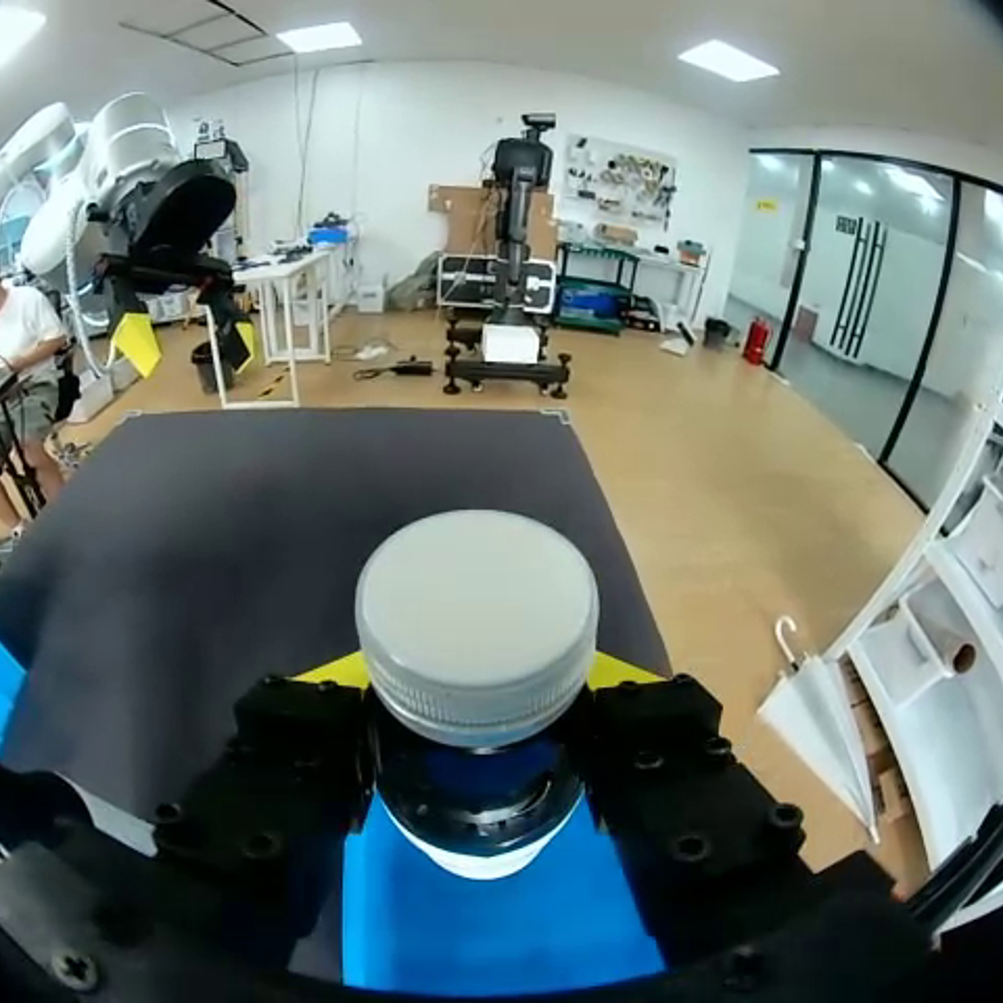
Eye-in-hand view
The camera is 11 in above the table.
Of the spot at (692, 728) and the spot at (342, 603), the spot at (342, 603) is lower.
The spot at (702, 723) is 8 in above the table.
